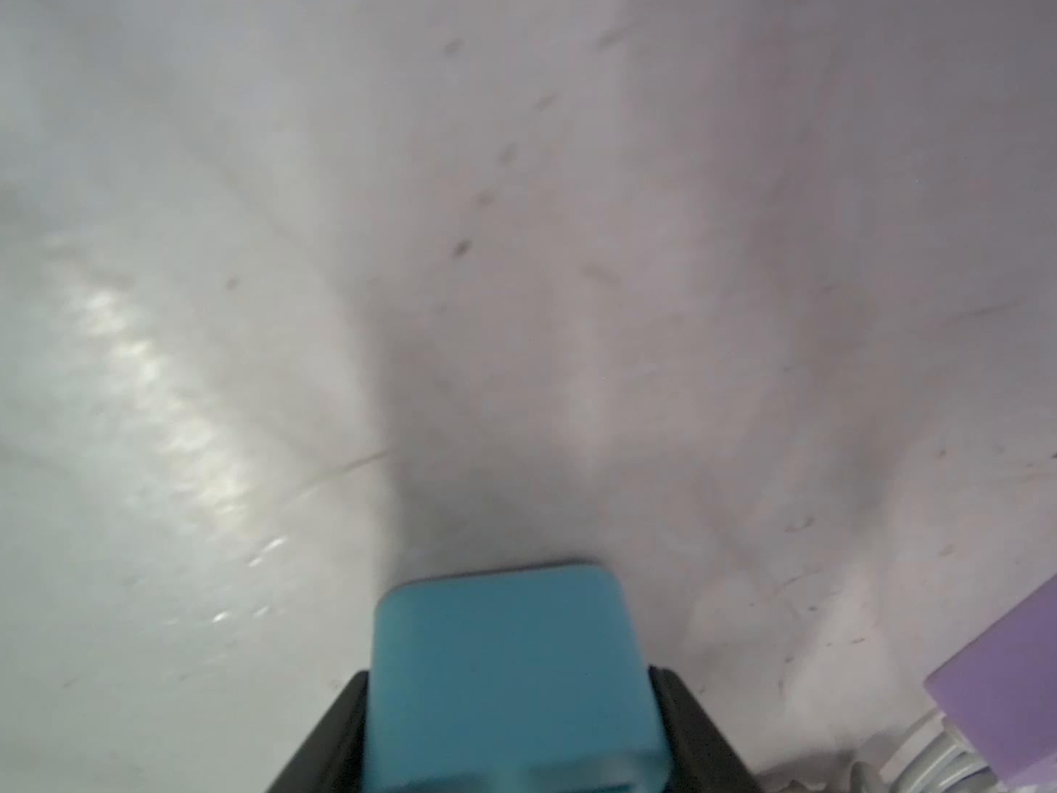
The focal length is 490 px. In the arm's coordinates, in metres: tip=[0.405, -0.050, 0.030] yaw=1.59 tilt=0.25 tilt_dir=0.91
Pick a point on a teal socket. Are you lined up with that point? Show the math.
Teal socket: pixel (504, 654)
Where the gripper would land: (520, 697)
Gap right in the picture ≈ -0.003 m
Gap up in the picture ≈ 0.019 m
Picture right, in the arm's axes = (cos(yaw), sin(yaw)) = (cos(1.59), sin(1.59)) = (-0.019, 1.000)
Picture up, in the arm's axes = (-sin(yaw), cos(yaw)) = (-1.000, -0.019)
Move = gap right × picture right + gap up × picture up = -0.003 × (-0.019, 1.000) + 0.019 × (-1.000, -0.019) = (-0.019, -0.003) m
Goal = tip + move = (0.405, -0.050) + (-0.019, -0.003) = (0.386, -0.053) m
Distance to move = √((-0.019)² + (-0.003)²) = 0.019 m
Lined up (within 0.02 m)? 0.019 < 0.02, so yes
